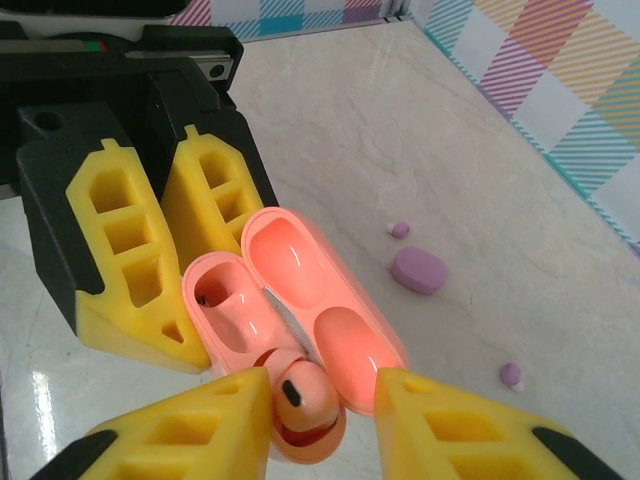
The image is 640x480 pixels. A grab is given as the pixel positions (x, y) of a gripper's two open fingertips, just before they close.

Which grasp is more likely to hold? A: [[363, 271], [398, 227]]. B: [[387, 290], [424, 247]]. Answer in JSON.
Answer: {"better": "B", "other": "misses"}

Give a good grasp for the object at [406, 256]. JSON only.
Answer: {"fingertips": [[399, 304], [431, 247]]}

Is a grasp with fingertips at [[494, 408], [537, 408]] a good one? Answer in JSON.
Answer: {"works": false, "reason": "misses"}

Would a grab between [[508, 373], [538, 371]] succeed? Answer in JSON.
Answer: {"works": false, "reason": "finger_hits_object"}

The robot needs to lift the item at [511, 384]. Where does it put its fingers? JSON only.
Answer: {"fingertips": [[492, 379], [526, 379]]}

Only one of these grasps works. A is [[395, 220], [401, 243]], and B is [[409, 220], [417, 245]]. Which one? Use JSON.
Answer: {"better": "A", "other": "slips"}

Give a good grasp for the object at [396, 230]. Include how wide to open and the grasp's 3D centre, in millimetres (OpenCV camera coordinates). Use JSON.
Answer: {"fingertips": [[396, 220], [397, 244]], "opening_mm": 35, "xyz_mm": [97, -11, 470]}

